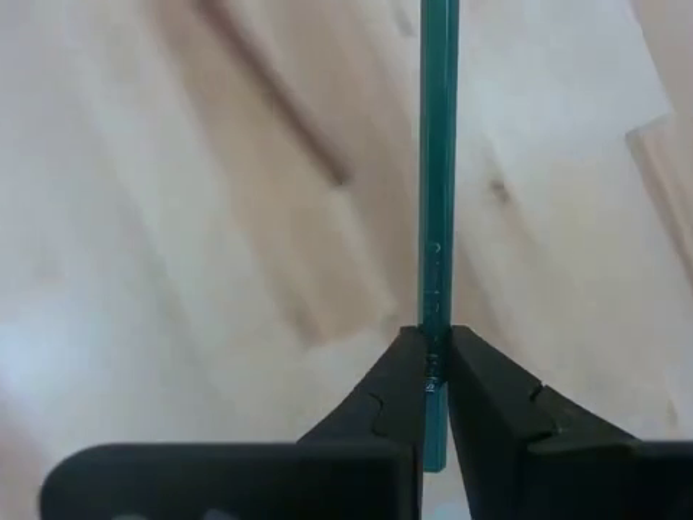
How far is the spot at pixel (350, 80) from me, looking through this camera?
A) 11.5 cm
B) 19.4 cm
B

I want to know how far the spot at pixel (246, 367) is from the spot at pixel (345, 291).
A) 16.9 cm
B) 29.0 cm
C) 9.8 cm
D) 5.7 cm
D

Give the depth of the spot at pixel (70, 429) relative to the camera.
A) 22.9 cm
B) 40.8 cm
A

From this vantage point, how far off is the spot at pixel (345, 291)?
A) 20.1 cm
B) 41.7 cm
A

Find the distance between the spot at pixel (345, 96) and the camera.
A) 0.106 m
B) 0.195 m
B

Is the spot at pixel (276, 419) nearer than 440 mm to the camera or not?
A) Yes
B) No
A

